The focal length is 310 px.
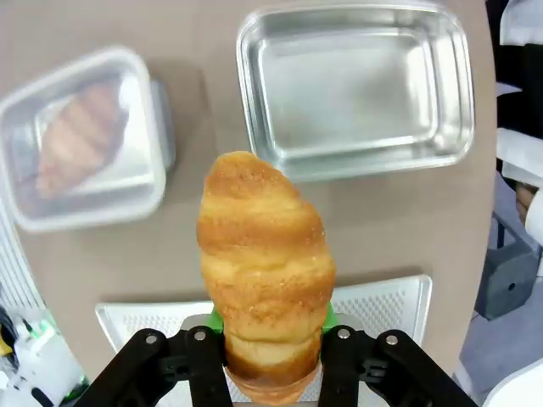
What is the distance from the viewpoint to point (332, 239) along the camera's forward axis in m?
0.307

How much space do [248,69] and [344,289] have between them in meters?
0.242

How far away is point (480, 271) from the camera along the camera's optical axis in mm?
319

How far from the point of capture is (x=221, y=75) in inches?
10.11

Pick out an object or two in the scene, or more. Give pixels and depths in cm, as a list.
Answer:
- empty steel container (357, 85): 25.5 cm
- bread (264, 289): 9.7 cm
- perforated metal tray (382, 305): 33.2 cm

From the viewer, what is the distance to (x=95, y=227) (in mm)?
309

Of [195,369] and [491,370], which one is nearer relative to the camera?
[195,369]

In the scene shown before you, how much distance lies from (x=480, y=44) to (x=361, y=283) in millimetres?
292

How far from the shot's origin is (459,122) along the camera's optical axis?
0.225 metres

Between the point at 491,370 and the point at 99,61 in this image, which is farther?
the point at 491,370

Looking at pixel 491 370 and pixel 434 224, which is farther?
pixel 491 370

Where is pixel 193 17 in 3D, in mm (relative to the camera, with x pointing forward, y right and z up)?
(238, -72, 176)

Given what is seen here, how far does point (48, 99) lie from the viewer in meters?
0.239

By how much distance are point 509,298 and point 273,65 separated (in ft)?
3.959

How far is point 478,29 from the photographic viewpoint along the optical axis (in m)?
0.228

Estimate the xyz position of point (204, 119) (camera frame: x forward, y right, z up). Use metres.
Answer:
(0.270, -0.061, 0.082)

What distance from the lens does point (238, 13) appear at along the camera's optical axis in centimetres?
23.7

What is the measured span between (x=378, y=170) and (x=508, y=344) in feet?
7.210
